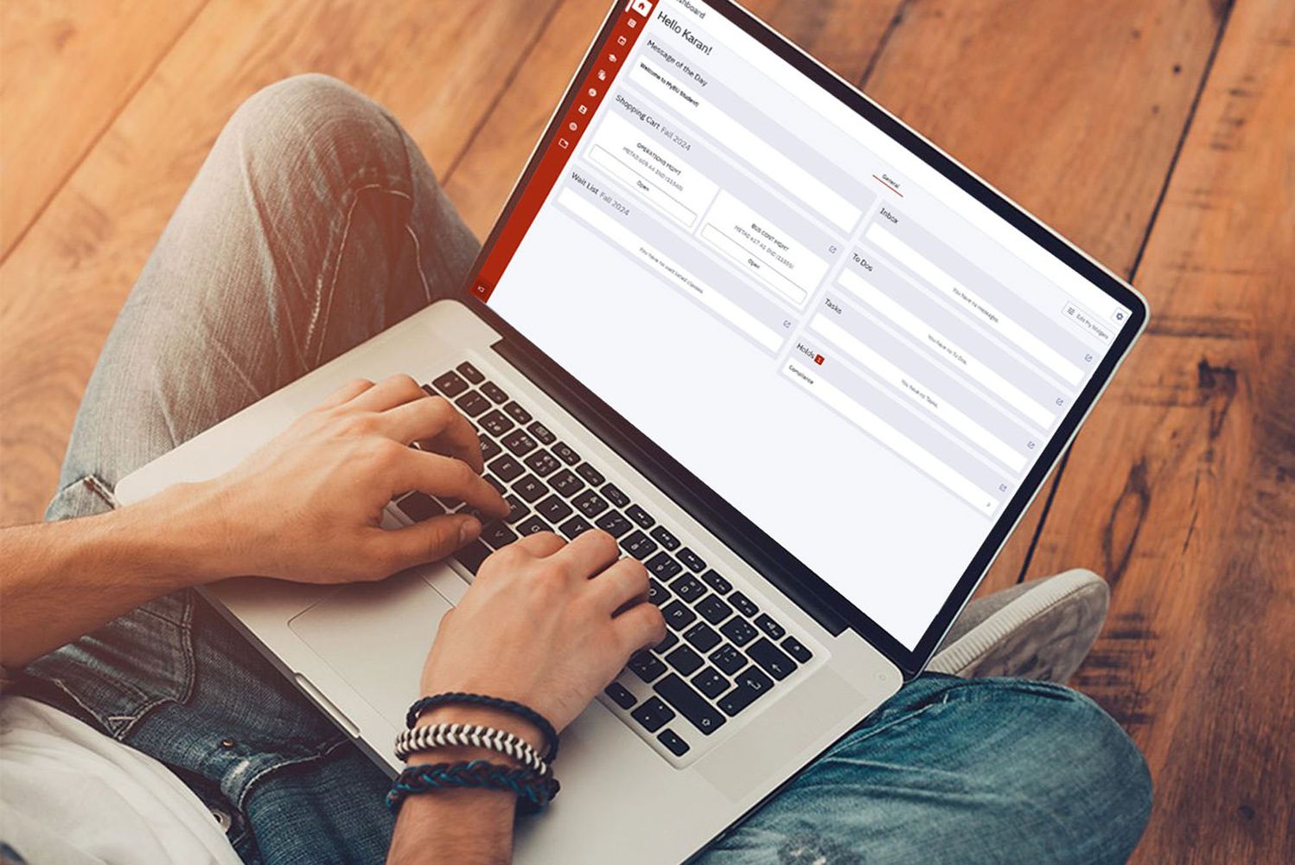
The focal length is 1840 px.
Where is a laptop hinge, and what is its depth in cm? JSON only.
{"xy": [670, 484], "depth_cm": 108.5}
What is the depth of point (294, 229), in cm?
112.4
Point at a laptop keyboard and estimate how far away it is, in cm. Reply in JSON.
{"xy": [680, 575], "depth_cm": 105.0}
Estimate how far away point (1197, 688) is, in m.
1.32
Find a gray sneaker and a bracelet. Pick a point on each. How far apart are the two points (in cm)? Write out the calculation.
Gray sneaker: at (1027, 630), depth ≈ 121.3 cm
Bracelet: at (477, 778), depth ≈ 92.7 cm
Offset in the image plane ≈ 33.9 cm
Depth offset = 121.3 - 92.7 = 28.6 cm
Total distance = √(offset in the image plane² + depth offset²) = √(33.9² + 28.6²) = 44.4 cm
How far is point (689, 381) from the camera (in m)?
1.07
